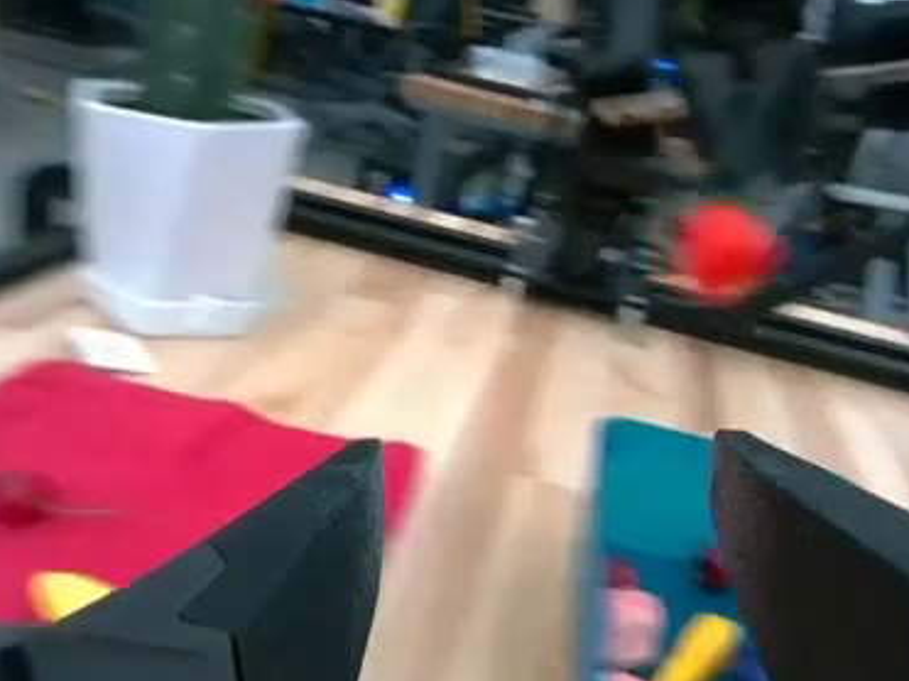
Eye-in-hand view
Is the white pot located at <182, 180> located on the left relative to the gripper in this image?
Yes
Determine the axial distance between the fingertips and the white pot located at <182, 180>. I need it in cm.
About 37.6 cm
